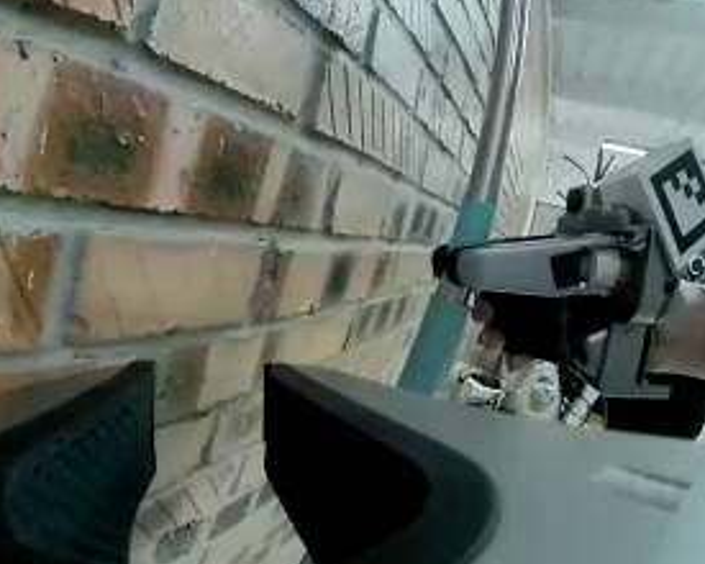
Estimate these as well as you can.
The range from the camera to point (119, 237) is 13 cm.
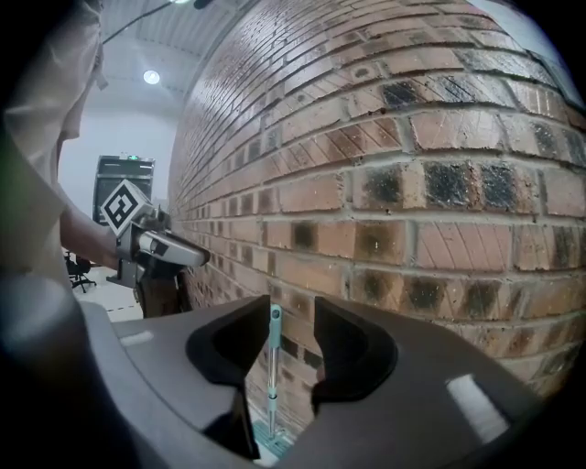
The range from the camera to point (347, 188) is 16 cm.
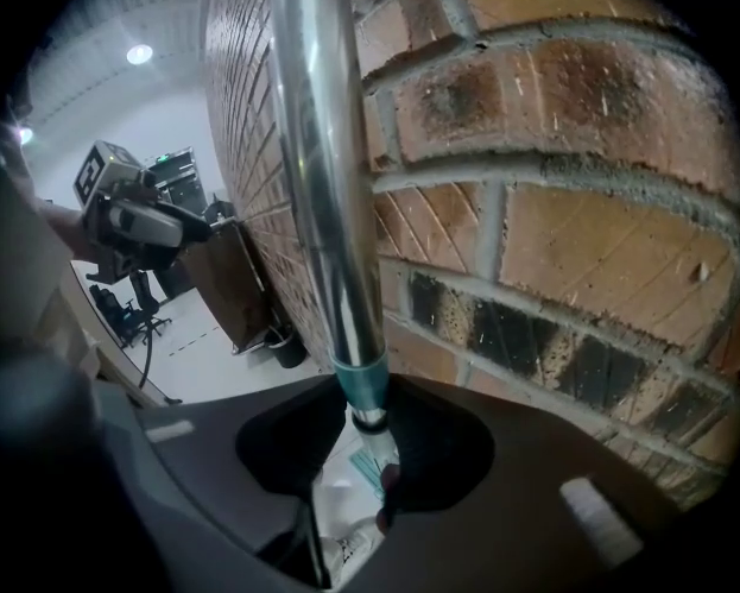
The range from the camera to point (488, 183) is 6 cm.
